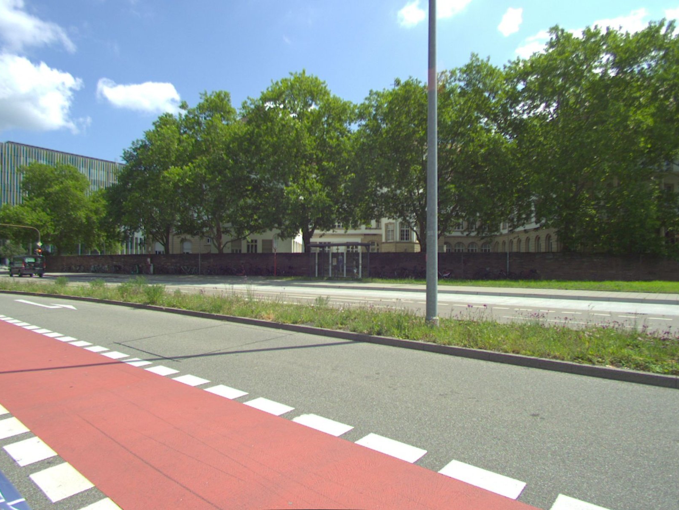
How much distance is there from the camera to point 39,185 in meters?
58.9

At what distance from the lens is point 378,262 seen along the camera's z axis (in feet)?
123

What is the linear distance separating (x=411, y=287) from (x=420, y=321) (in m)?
15.9

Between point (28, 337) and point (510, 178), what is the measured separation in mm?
30744

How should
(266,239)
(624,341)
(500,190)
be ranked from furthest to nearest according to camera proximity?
1. (266,239)
2. (500,190)
3. (624,341)

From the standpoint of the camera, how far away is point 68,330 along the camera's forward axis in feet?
28.8

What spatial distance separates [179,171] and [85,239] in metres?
40.7

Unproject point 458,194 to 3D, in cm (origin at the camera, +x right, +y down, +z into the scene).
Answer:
(822, -410, 2997)

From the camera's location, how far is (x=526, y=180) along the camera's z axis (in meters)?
32.2

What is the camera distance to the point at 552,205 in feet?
99.2

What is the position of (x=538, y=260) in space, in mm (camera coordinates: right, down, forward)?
(15866, 438, 34786)

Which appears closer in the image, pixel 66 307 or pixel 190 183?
pixel 66 307

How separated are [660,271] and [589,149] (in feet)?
43.2

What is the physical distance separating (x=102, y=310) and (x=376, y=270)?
27441 mm

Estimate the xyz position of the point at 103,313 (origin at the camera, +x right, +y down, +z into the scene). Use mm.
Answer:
(-6523, 1562, 11348)

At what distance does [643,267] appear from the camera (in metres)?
33.8

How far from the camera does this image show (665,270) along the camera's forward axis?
3370cm

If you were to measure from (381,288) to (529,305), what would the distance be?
8.56 metres

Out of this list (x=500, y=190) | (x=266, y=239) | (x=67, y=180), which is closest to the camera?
(x=500, y=190)

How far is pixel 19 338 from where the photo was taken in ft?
25.2

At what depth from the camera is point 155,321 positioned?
9.98 meters

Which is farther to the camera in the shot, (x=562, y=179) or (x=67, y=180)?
(x=67, y=180)
